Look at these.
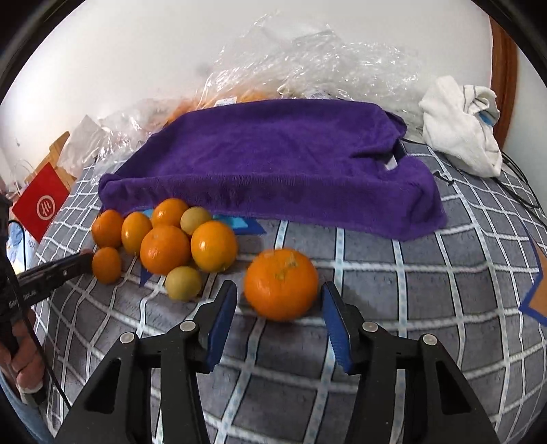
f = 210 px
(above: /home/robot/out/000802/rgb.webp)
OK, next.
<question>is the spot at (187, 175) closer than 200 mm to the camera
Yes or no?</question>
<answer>yes</answer>
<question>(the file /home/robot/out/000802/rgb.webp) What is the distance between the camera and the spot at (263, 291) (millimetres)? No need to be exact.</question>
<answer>103 mm</answer>
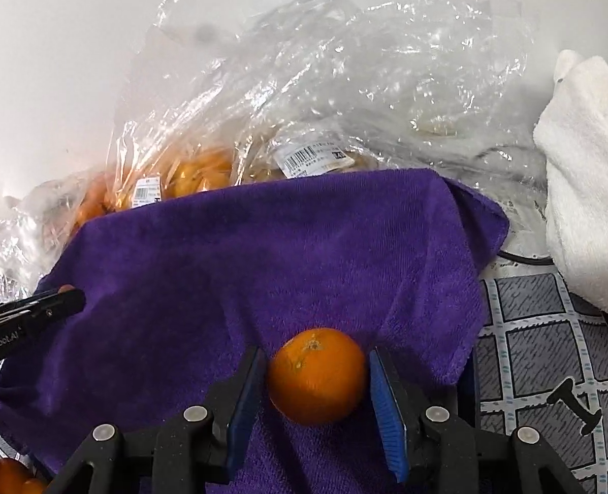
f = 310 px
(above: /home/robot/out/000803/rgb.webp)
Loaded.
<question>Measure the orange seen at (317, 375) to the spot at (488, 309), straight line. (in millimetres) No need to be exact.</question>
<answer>96 mm</answer>
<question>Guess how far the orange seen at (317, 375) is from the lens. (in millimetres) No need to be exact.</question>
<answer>103 mm</answer>
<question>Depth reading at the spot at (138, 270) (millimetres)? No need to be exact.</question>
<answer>230 mm</answer>
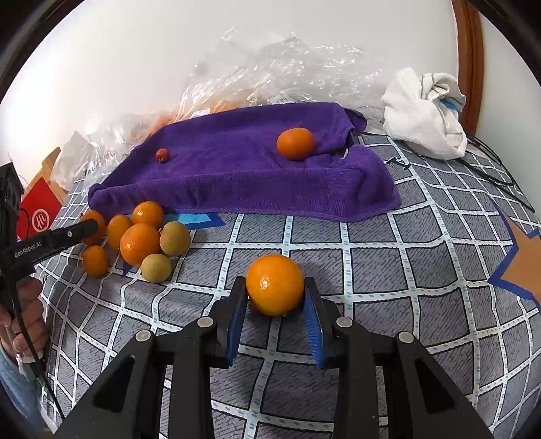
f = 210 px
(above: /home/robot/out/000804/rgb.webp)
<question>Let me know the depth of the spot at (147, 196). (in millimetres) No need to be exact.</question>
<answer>185 mm</answer>
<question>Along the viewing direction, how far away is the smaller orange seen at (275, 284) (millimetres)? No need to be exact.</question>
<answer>103 mm</answer>
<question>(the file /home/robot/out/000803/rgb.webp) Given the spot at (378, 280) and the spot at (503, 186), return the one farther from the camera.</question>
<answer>the spot at (503, 186)</answer>
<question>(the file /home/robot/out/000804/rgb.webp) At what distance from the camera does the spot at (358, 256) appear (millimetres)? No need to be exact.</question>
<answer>132 mm</answer>
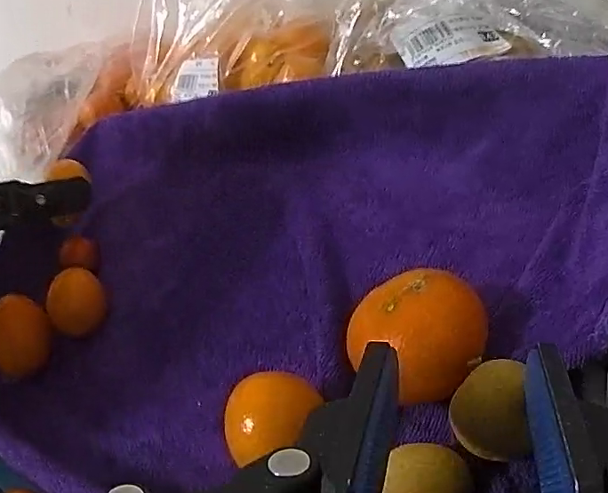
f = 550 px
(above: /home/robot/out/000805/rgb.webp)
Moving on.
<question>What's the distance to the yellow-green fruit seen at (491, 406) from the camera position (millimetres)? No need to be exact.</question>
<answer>122 mm</answer>
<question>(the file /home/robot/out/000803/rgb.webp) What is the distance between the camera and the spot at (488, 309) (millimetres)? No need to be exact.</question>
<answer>136 mm</answer>
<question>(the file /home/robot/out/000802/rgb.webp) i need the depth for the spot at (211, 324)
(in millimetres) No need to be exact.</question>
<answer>75 mm</answer>
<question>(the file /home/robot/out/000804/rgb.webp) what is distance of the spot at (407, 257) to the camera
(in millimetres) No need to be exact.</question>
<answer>123 mm</answer>
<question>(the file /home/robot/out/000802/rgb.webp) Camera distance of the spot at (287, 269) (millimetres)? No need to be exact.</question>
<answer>105 mm</answer>
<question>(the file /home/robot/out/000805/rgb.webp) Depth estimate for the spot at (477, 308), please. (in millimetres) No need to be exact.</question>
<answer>143 mm</answer>
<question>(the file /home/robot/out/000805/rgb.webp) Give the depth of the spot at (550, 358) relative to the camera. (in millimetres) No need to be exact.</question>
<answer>99 mm</answer>
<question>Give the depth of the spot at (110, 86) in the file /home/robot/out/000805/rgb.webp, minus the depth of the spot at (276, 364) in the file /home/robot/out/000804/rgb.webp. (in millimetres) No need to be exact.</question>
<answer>323 mm</answer>
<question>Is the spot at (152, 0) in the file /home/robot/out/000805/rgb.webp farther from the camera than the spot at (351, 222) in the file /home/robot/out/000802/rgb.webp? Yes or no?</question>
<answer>yes</answer>
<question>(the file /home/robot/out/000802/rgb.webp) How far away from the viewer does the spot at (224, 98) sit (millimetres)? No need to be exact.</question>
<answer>340 mm</answer>
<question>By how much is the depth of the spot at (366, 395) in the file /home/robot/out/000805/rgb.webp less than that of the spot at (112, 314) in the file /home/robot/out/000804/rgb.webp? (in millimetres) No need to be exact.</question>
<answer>26 mm</answer>
